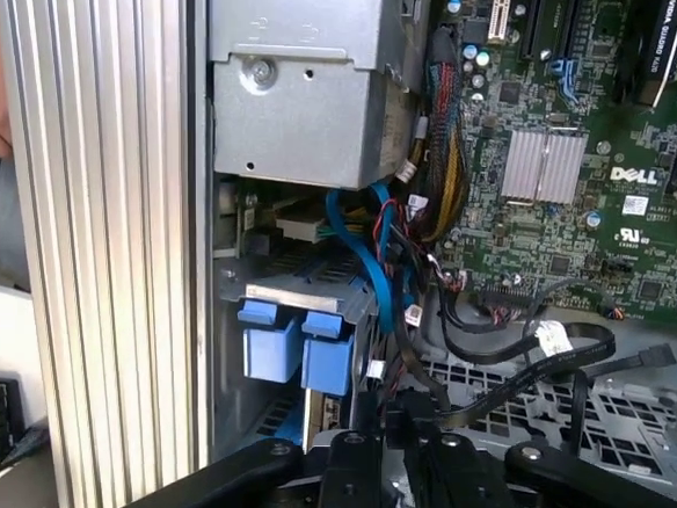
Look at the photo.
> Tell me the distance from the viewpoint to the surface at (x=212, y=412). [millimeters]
It's about 231 millimeters away.
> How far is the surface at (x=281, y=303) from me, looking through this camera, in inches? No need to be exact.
8 inches from the camera.
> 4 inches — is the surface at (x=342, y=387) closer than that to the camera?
No.
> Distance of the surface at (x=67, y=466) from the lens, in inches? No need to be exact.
I'd estimate 21 inches.
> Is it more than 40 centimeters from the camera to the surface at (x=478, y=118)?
No.
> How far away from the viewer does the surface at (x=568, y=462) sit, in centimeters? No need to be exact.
10 centimeters, roughly.
